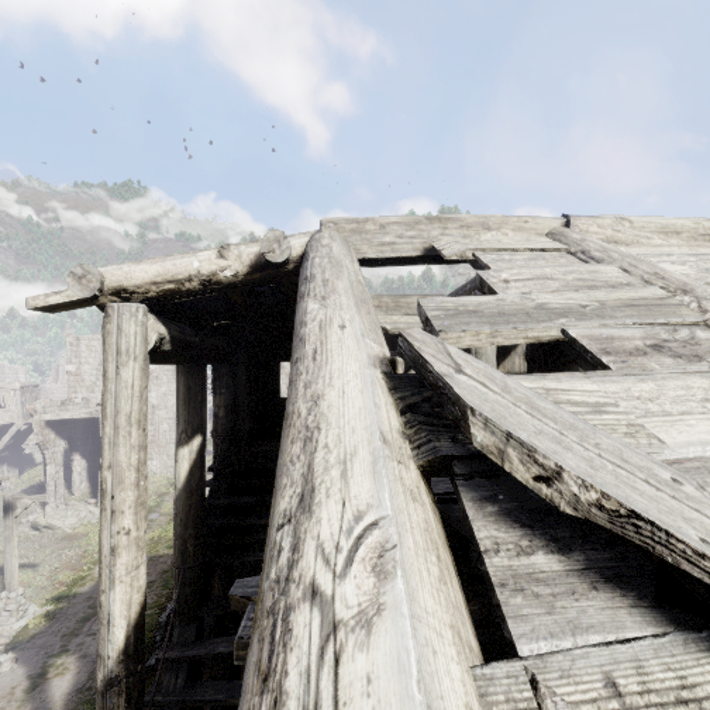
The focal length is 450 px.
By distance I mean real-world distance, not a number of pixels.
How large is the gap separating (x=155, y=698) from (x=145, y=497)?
3210 mm

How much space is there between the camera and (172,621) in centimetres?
615

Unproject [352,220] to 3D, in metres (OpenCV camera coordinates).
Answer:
(0.00, -1.35, 4.69)

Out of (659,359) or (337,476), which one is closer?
(337,476)

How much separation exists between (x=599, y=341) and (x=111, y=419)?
4.42 meters

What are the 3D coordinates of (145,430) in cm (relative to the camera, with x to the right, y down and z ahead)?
(-215, 80, 483)

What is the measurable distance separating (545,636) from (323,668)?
505mm

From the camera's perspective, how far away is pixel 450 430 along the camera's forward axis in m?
1.65

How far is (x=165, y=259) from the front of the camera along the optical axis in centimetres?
484

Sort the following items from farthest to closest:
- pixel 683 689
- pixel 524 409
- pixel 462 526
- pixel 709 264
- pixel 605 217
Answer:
pixel 605 217
pixel 709 264
pixel 462 526
pixel 524 409
pixel 683 689

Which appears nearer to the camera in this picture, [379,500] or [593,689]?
[593,689]

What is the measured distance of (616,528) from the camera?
1.03 meters

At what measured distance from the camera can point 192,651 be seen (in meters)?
6.28

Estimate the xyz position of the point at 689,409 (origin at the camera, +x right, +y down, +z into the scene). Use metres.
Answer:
(1.43, 0.23, 1.80)

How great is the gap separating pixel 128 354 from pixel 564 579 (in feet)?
15.1

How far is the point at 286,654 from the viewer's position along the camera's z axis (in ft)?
2.96

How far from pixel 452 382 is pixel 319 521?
0.67m

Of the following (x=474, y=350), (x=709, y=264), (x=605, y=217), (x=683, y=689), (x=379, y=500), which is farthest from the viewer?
(x=474, y=350)

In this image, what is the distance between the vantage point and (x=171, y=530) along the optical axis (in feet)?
79.5

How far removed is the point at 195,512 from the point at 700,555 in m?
6.95

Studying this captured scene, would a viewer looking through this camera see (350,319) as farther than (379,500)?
Yes

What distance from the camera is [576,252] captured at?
4.16 metres

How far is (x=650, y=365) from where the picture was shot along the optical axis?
222cm
